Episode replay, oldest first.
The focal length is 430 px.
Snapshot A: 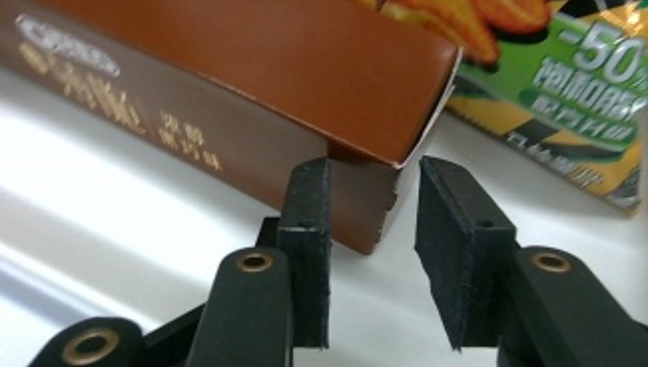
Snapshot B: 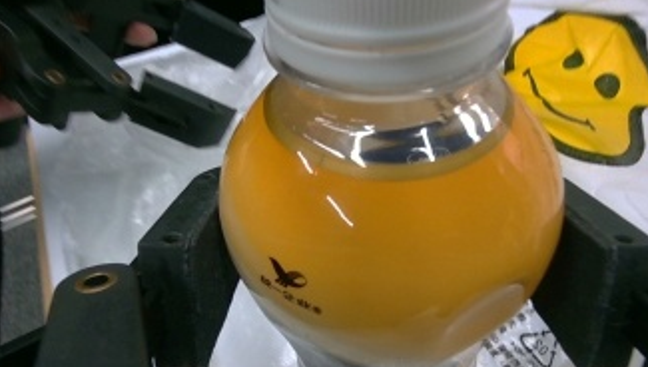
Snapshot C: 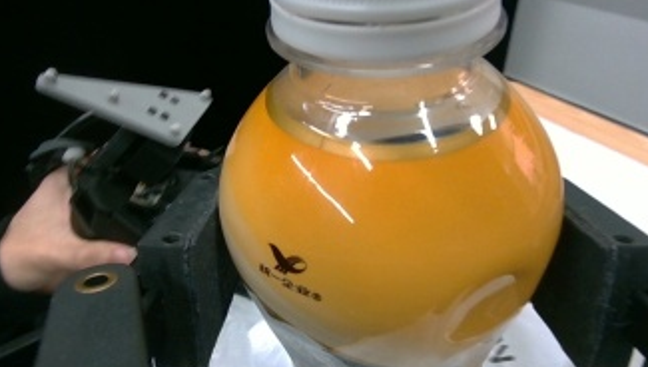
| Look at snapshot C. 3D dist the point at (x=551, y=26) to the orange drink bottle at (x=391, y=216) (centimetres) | 164.0 |
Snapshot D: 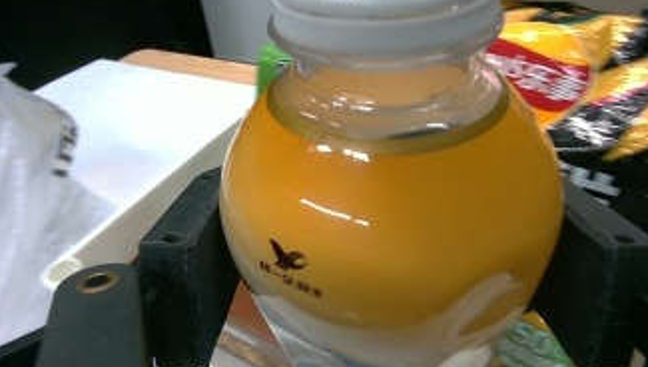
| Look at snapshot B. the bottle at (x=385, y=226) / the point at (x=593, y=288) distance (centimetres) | 4.1 |
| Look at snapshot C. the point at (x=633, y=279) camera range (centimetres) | 6.9 |
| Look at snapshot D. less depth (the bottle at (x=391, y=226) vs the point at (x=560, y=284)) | bottle at (x=391, y=226) |
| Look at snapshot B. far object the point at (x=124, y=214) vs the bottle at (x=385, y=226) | point at (x=124, y=214) |
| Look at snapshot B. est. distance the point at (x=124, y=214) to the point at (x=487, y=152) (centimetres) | 23.1 |
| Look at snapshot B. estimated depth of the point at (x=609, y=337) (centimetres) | 7.2 |
